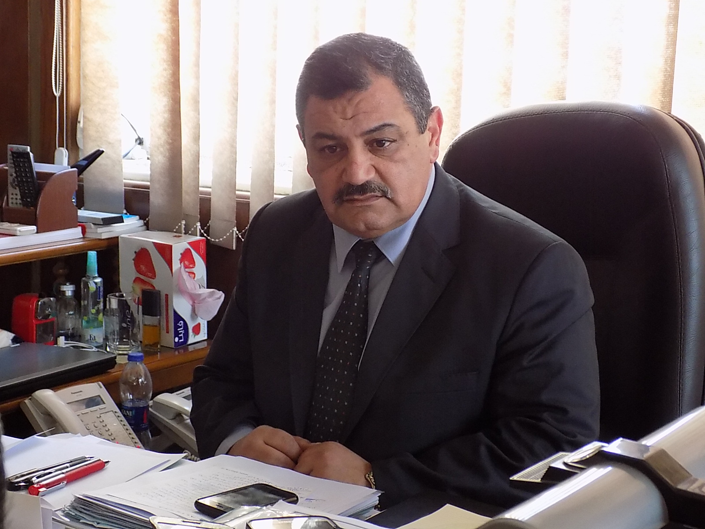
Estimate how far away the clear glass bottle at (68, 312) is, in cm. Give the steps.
Edges: (68, 283), (68, 341)
True size: about 12.1 cm
Size in pixels = 341 - 283 = 58 px
Focal length: about 1320 px
Distance from the camera = focal length * true size / size in pixels = 1320 * 12.1 / 58 = 275.4 cm
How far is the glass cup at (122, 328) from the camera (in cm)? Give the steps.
Edges: (121, 292), (121, 355)
True size: about 13.0 cm
Size in pixels = 355 - 292 = 63 px
Distance from the camera = focal length * true size / size in pixels = 1320 * 13.0 / 63 = 272.4 cm
